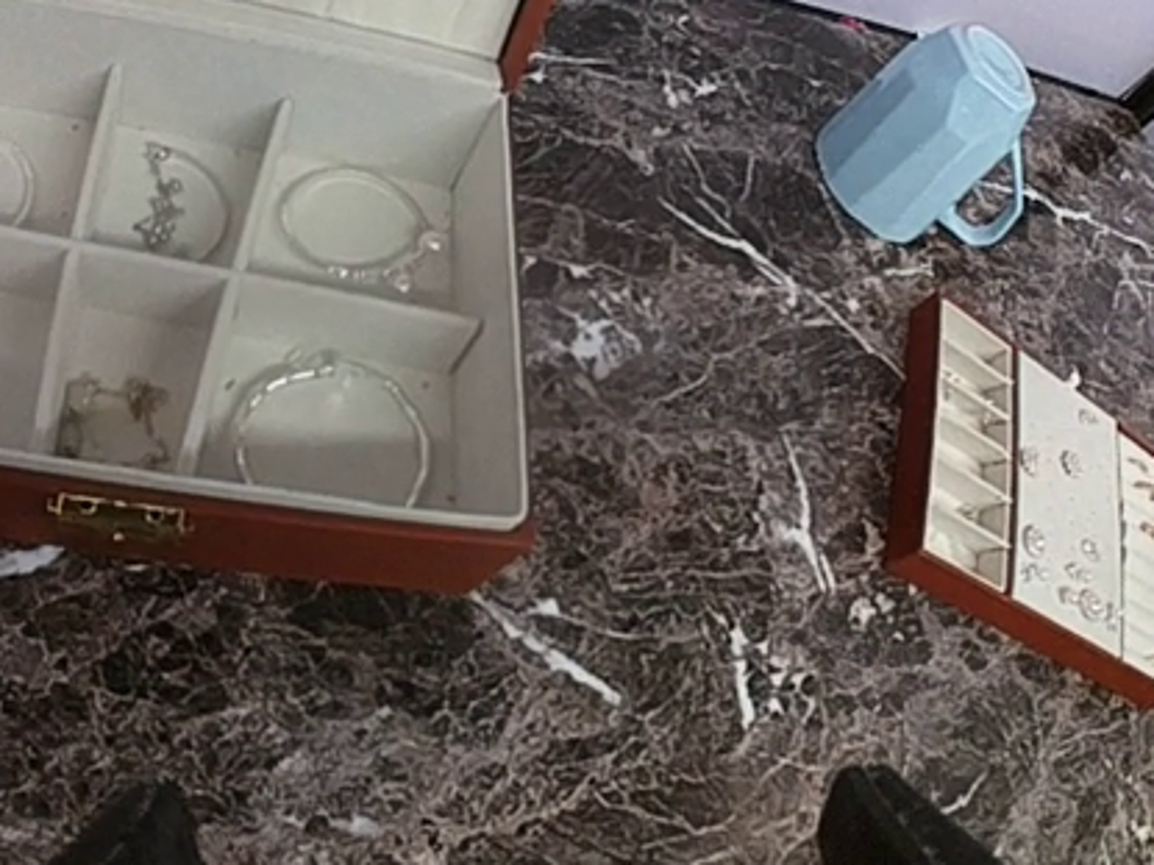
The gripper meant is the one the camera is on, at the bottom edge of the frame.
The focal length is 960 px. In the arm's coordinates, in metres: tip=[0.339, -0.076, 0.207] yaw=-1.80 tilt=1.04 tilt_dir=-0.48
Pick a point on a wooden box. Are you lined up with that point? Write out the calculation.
Wooden box: pixel (148, 265)
Spot straight below the gripper: (257, 852)
Offset right in the picture ≈ -0.057 m
Offset up in the picture ≈ 0.169 m
Picture right, in the arm's axes = (cos(yaw), sin(yaw)) = (cos(-1.80), sin(-1.80)) = (-0.227, -0.974)
Picture up, in the arm's axes = (-sin(yaw), cos(yaw)) = (0.974, -0.227)
Move = offset right · picture right + offset up · picture up = -0.057 · (-0.227, -0.974) + 0.169 · (0.974, -0.227) = (0.178, 0.017) m
Target = tip + move = (0.339, -0.076) + (0.178, 0.017) = (0.517, -0.059) m
Distance to move = √(0.178² + 0.017²) = 0.179 m
Lined up (within 0.02 m)? 0.179 ≥ 0.02, so no
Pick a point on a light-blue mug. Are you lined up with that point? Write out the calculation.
Light-blue mug: pixel (941, 115)
Spot straight below the gripper: (257, 852)
Offset right in the picture ≈ 0.280 m
Offset up in the picture ≈ 0.316 m
Picture right, in the arm's axes = (cos(yaw), sin(yaw)) = (cos(-1.80), sin(-1.80)) = (-0.227, -0.974)
Picture up, in the arm's axes = (-sin(yaw), cos(yaw)) = (0.974, -0.227)
Move = offset right · picture right + offset up · picture up = 0.280 · (-0.227, -0.974) + 0.316 · (0.974, -0.227) = (0.244, -0.344) m
Target = tip + move = (0.339, -0.076) + (0.244, -0.344) = (0.583, -0.420) m
Distance to move = √(0.244² + (-0.344)²) = 0.422 m
Lined up (within 0.02 m)? 0.422 ≥ 0.02, so no
